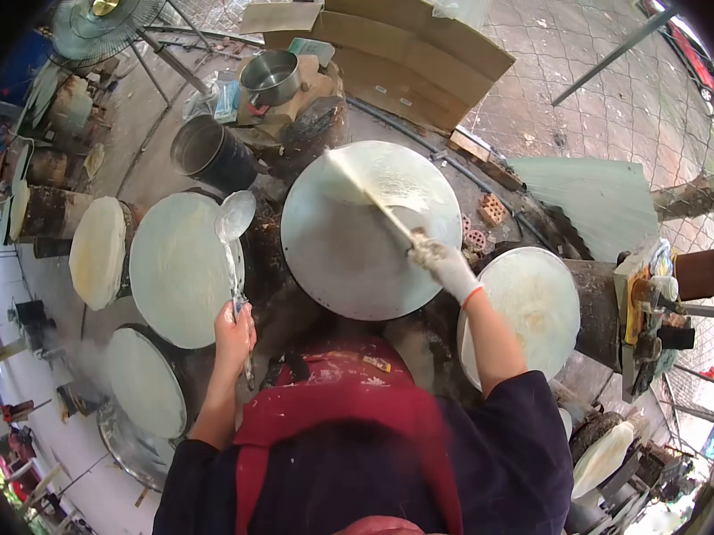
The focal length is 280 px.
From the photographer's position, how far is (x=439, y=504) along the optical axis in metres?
0.150

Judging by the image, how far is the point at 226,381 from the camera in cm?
36.0

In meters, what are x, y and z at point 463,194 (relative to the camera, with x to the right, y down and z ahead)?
(0.541, -0.377, 1.292)

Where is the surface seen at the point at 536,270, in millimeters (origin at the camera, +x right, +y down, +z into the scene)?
(436, 0, 568)

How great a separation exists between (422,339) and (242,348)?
110.2 cm

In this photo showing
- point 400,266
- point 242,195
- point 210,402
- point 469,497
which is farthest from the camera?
point 400,266

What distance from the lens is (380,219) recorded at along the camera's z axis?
545mm

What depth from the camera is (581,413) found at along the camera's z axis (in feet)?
2.351

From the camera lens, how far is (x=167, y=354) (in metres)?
0.598

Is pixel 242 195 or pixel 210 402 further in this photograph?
pixel 242 195

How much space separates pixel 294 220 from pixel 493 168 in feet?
3.940

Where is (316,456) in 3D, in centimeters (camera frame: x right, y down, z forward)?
(-3.7, 16.6, 19.9)

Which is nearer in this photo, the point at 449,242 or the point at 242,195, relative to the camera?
the point at 242,195

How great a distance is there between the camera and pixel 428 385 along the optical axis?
131.7 centimetres

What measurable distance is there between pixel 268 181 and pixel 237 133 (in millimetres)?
661

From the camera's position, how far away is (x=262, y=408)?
282 mm

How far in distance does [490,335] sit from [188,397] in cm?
75.0

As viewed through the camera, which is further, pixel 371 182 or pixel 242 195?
pixel 371 182

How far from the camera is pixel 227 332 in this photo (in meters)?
0.368

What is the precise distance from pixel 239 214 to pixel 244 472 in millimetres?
394

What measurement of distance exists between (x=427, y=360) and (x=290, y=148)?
1.154 metres

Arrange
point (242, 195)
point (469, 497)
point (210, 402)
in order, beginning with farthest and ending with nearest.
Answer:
point (242, 195)
point (210, 402)
point (469, 497)

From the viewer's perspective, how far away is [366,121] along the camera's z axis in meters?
1.277
